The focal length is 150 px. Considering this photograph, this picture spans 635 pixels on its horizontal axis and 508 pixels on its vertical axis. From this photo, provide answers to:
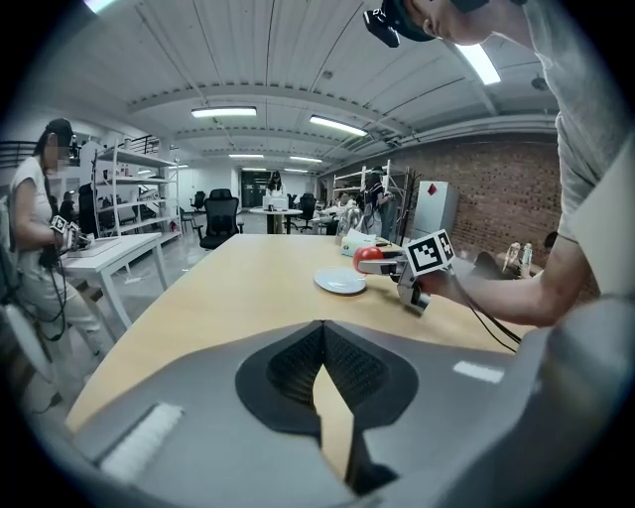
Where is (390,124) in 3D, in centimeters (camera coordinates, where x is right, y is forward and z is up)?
(138.1, 228.3, 251.3)

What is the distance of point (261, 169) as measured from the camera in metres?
4.816

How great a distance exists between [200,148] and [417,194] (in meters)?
6.583

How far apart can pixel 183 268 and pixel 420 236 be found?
3.858m

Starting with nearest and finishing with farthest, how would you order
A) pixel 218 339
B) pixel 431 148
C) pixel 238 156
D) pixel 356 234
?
1. pixel 218 339
2. pixel 356 234
3. pixel 431 148
4. pixel 238 156

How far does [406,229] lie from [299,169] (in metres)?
4.114

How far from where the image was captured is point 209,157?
419.0cm

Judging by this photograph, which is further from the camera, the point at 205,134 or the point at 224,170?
the point at 224,170

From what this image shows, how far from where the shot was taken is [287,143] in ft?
13.046

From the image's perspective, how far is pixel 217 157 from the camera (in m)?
4.363

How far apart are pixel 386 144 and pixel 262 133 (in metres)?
3.148

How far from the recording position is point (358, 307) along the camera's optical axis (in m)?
0.329

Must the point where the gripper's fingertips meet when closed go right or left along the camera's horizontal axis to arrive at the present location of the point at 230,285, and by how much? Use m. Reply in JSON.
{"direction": "left", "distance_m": 0.245}

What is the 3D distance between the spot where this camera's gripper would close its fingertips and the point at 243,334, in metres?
0.206

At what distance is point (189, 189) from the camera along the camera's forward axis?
14.347 ft

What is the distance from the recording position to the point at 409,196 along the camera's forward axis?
2731mm

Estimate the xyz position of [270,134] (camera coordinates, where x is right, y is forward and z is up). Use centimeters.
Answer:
(-132.5, 327.1, 309.5)

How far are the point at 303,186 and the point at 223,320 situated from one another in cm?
570.9

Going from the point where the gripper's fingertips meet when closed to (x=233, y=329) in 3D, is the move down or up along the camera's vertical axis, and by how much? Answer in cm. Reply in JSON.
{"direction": "down", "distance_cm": 8.9}

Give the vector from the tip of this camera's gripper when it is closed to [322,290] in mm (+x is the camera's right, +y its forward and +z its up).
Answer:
(-2, 276, -49)

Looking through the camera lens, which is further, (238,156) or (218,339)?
(238,156)

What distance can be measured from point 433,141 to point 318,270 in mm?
3474

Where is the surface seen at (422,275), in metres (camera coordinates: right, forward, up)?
(0.213, 0.278, -0.051)

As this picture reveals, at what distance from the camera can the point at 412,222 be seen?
296.8 centimetres

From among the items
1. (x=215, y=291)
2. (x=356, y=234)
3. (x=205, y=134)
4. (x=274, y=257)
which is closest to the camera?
(x=215, y=291)

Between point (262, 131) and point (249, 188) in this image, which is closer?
point (262, 131)

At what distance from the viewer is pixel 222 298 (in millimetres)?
305
